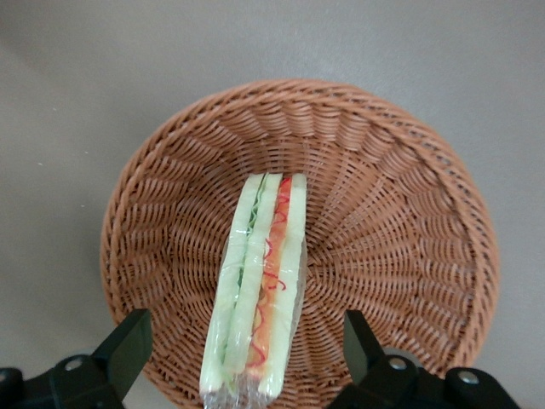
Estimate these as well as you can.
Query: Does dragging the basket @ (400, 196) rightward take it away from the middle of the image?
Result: yes
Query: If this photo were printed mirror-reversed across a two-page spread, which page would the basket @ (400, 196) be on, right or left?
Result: left
